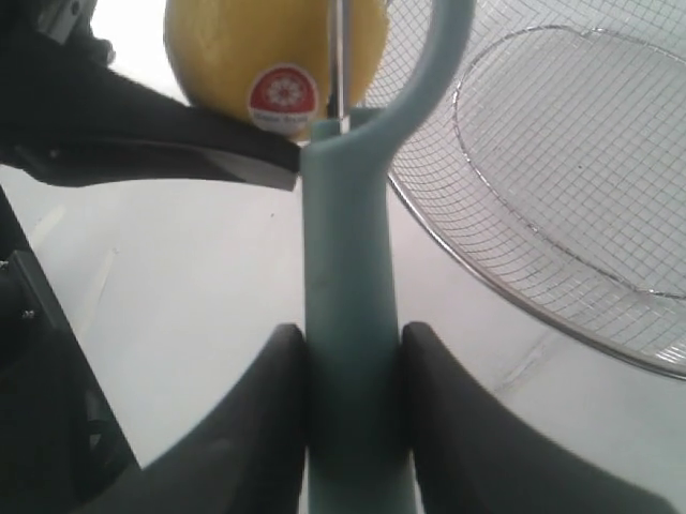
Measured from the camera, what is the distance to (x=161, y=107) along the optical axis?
0.123 m

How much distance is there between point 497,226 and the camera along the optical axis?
313mm

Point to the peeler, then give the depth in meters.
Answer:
[348,269], 0.105 meters

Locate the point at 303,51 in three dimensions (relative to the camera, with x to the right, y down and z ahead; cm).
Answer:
(-0.8, -3.8, 11.0)

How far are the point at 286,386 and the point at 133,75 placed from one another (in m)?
0.483

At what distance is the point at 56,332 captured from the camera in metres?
0.430

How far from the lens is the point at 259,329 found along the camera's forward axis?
1.174 ft

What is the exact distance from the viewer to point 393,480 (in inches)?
3.95

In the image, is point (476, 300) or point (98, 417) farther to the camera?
point (98, 417)

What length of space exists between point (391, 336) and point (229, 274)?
292 millimetres

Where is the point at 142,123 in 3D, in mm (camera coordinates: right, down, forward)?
(-46, -26, 122)

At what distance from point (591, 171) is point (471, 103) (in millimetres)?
86

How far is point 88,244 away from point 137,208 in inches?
2.23

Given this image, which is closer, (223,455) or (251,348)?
(223,455)

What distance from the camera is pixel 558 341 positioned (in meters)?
0.280

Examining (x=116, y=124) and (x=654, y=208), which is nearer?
(x=116, y=124)

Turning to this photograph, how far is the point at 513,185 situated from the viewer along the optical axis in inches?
12.45

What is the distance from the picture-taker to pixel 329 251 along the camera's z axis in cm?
10.6

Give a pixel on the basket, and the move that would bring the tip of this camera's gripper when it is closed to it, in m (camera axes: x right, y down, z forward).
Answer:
[557,150], offset (0.125, -0.084, 0.192)
